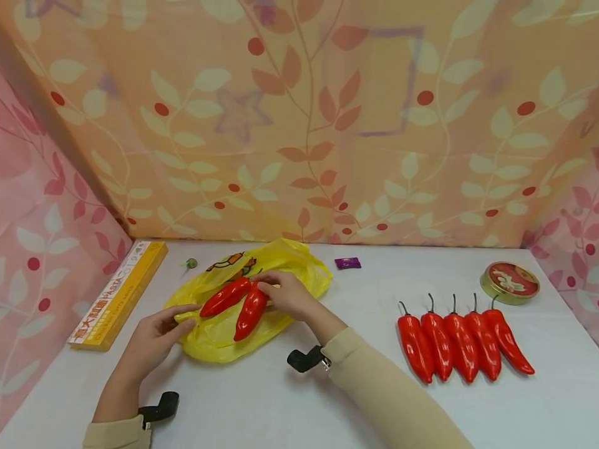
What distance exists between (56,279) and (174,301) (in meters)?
0.205

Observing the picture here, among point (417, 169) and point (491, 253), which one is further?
point (491, 253)

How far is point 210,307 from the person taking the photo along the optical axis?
0.589 m

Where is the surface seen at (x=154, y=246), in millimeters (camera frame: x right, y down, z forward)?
(-359, 60, 721)

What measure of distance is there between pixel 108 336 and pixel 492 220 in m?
0.842

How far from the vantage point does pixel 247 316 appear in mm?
523

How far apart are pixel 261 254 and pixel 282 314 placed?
168mm

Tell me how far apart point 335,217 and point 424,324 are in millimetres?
304

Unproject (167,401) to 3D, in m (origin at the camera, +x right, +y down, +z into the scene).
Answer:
(-0.209, 0.310, 0.460)

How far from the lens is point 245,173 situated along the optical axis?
585mm

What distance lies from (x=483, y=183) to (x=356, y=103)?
0.318 metres

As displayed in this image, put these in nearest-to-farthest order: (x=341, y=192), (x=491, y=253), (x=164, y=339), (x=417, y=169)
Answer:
1. (x=164, y=339)
2. (x=417, y=169)
3. (x=341, y=192)
4. (x=491, y=253)

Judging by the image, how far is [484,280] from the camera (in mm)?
645

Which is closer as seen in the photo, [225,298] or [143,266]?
[225,298]

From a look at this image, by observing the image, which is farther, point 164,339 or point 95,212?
point 95,212

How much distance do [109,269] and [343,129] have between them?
2.067 ft

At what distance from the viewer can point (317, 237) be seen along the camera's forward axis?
29.41 inches

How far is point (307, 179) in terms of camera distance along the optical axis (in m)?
0.619

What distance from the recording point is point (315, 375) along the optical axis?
510 millimetres

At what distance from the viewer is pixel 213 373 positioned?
0.520m

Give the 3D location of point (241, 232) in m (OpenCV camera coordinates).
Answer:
(-0.145, 0.021, 0.727)

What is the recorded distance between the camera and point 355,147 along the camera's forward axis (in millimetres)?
547

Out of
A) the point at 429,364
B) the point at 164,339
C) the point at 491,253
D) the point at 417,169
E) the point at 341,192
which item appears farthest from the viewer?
the point at 491,253
